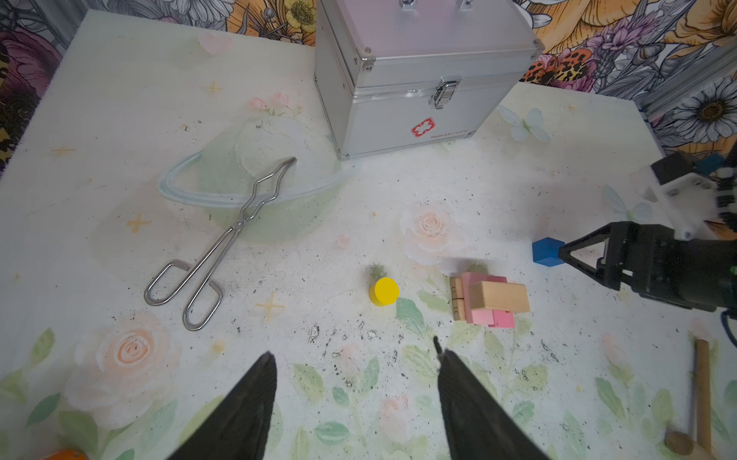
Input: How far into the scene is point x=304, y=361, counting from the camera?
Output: Around 29.3 cm.
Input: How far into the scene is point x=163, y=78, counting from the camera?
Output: Around 39.0 cm.
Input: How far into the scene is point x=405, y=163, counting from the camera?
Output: Around 41.9 cm.
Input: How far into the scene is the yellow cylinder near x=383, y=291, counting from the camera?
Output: Around 30.8 cm.
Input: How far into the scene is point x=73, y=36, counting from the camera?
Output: Around 42.1 cm.
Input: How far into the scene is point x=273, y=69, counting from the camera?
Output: Around 43.6 cm.
